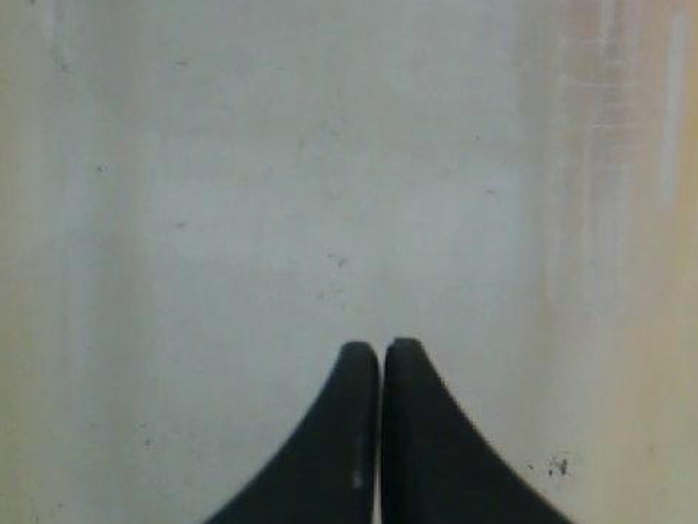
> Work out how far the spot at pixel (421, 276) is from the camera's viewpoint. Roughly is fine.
184 millimeters.
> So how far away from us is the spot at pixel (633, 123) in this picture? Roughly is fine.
167 millimeters.
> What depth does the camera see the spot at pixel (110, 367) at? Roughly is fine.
191 millimeters.
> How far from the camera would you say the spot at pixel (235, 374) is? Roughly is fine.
193 millimeters.
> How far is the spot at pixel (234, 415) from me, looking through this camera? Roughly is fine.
198 millimeters.
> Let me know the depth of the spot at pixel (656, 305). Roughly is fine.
181 millimeters.
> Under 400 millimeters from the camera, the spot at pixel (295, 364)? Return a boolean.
True
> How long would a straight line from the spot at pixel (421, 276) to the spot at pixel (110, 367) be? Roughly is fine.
83 millimeters.
